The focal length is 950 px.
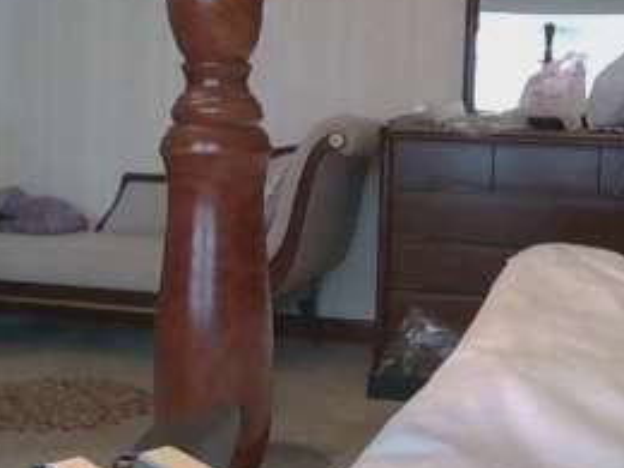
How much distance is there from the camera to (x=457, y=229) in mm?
3271

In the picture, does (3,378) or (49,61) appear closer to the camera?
(3,378)

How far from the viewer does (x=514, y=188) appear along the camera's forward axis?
320.1cm

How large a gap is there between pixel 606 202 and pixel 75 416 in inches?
71.21

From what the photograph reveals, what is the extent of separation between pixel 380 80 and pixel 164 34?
94.8 centimetres

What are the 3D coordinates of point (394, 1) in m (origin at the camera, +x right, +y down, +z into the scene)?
(0.337, -0.934, 3.741)

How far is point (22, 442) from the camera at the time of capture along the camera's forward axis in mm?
2569

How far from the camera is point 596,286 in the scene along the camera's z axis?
134.4cm

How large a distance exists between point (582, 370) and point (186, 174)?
39.0 centimetres

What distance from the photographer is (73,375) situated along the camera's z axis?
3265 mm

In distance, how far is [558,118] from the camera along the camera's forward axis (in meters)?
3.25

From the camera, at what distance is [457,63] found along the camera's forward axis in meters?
3.69

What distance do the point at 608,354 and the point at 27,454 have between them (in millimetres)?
1908

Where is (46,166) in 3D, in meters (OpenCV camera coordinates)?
(-1.136, -0.297, 4.224)

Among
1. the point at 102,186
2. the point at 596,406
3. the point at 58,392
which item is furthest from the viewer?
the point at 102,186

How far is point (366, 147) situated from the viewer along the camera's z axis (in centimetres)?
327.3

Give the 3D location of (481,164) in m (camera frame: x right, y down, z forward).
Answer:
(0.590, -0.243, 3.226)

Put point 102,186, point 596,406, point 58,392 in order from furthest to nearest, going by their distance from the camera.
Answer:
point 102,186
point 58,392
point 596,406

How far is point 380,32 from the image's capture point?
12.363 feet

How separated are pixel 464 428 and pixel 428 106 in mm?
3089

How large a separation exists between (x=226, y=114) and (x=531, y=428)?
0.34 m

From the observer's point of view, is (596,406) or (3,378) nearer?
(596,406)

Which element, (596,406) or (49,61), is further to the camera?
(49,61)
